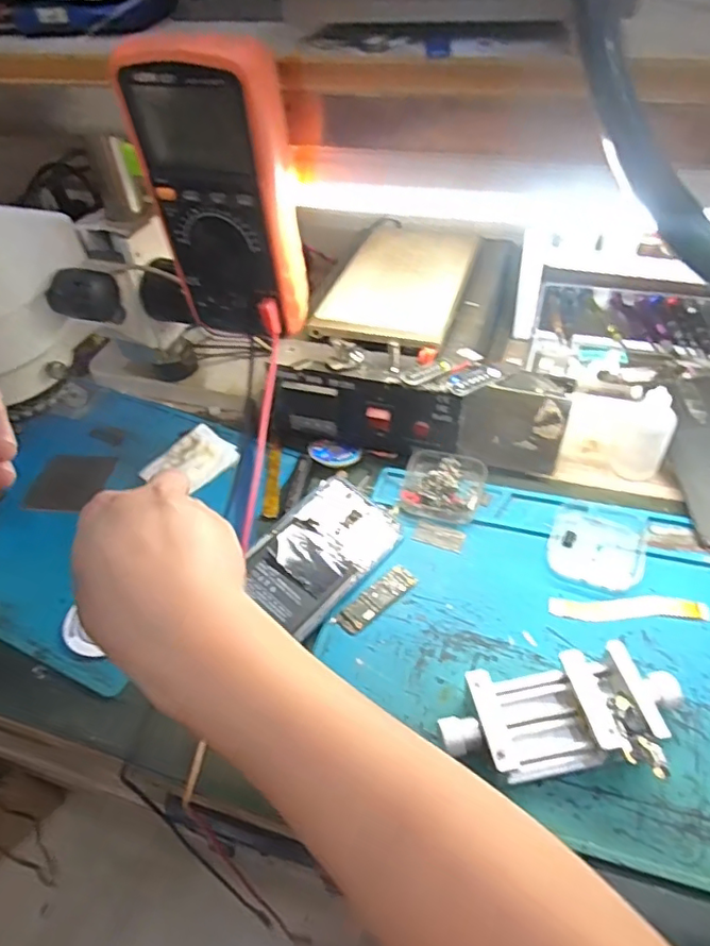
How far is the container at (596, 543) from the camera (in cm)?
44.8
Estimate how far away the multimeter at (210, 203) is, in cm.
38.3
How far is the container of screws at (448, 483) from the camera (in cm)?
49.4
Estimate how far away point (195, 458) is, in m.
0.530
